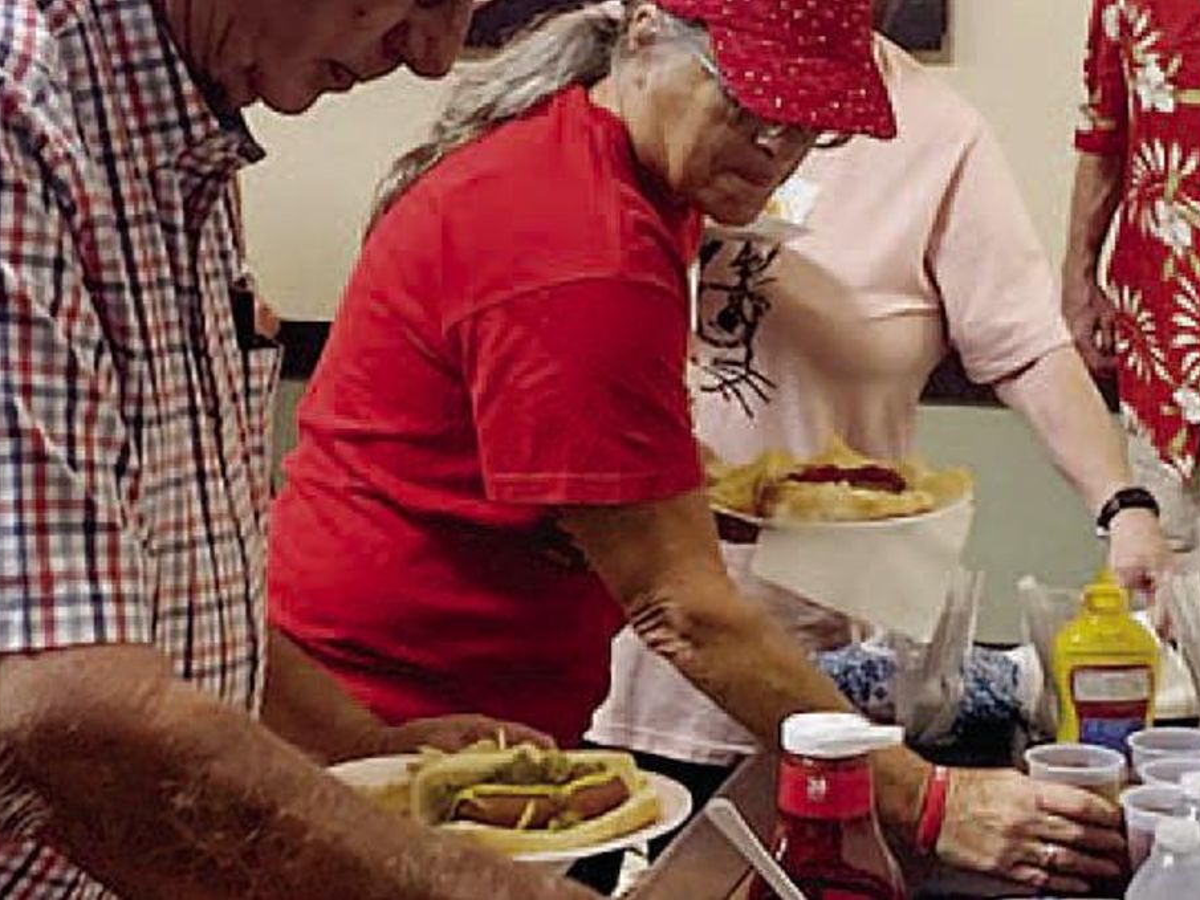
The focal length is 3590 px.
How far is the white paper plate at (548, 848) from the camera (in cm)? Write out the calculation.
Edge pixels: (366, 794), (681, 787)
True size ≈ 22.6 cm
Size in the image = sqrt((681 - 366)^2 + (794 - 787)^2) = 315 px
Distance = focal length * true size / size in the image = 3590 * 22.6 / 315 = 257.6 cm
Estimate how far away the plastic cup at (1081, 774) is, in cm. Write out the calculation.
Edge pixels: (1026, 750), (1126, 782)
True size ≈ 7.9 cm
Size in the image = sqrt((1126 - 1026)^2 + (782 - 750)^2) = 105 px
Distance = focal length * true size / size in the image = 3590 * 7.9 / 105 = 270.1 cm
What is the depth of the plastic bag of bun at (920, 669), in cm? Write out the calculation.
Edge pixels: (822, 668), (977, 575)
True size ≈ 14.8 cm
Size in the image = sqrt((977 - 822)^2 + (668 - 575)^2) = 181 px
Distance = focal length * true size / size in the image = 3590 * 14.8 / 181 = 293.5 cm
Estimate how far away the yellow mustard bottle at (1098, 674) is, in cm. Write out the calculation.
Edge pixels: (1108, 572), (1087, 744)
True size ≈ 13.6 cm
Size in the image = sqrt((1108 - 1087)^2 + (744 - 572)^2) = 173 px
Distance = focal length * true size / size in the image = 3590 * 13.6 / 173 = 282.2 cm
